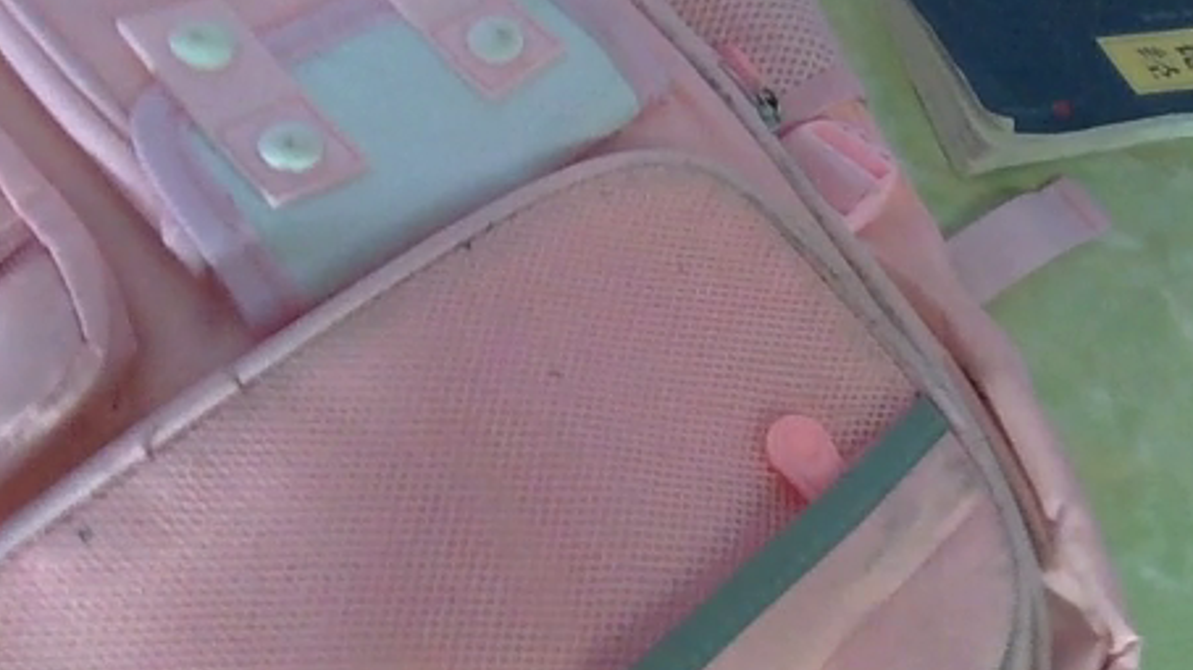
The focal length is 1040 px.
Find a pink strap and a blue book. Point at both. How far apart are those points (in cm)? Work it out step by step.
Pink strap: pixel (1049, 222), depth ≈ 37.9 cm
Blue book: pixel (1078, 11), depth ≈ 40.3 cm
Offset in the image plane ≈ 9.1 cm
Depth offset = 40.3 - 37.9 = 2.4 cm
Straight-line distance = √(offset in the image plane² + depth offset²) = √(9.1² + 2.4²) = 9.4 cm
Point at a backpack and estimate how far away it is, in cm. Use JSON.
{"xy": [558, 542], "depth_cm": 20.9}
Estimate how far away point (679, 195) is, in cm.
24.1
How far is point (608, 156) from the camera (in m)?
0.257
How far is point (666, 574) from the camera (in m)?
0.212
